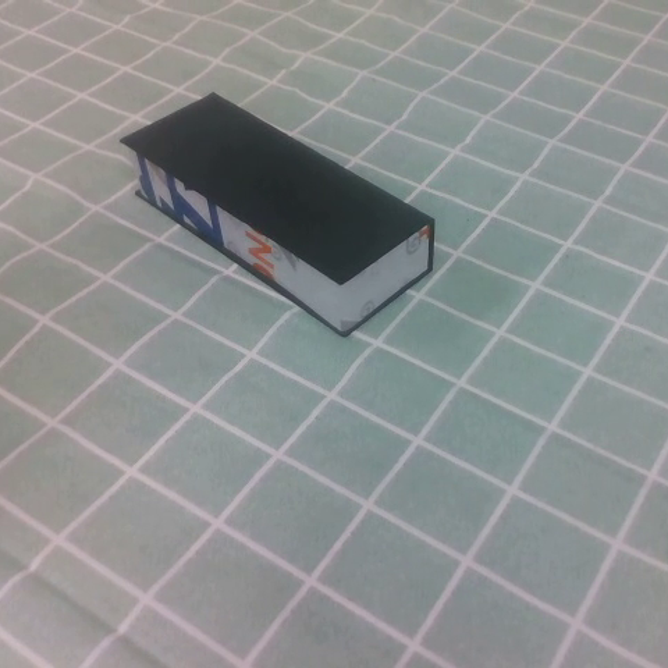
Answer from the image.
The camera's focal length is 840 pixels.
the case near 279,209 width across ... 76 millimeters
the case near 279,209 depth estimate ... 434 millimeters
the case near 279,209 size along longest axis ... 173 millimeters
